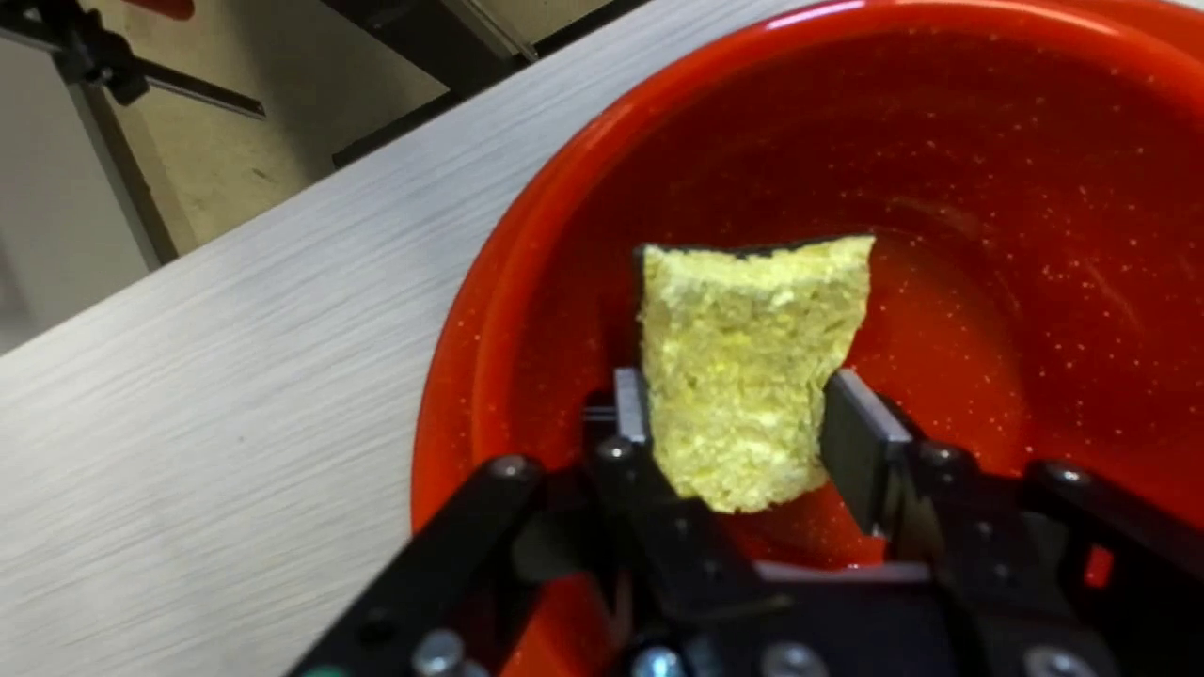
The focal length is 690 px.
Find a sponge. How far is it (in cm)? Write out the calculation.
Location: (750, 316)
Endpoints: (755, 254), (767, 506)
Span in pixels = √((767 − 755)² + (506 − 254)²) = 252 px
Real span ≈ 6.0 cm
Depth = focal length × real span ÷ span in pixels = 690 × 6.0 ÷ 252 = 16.4 cm
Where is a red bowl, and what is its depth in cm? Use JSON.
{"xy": [975, 128], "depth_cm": 15.2}
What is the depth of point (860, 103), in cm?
15.3
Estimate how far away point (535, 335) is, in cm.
16.6
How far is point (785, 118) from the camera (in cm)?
15.6
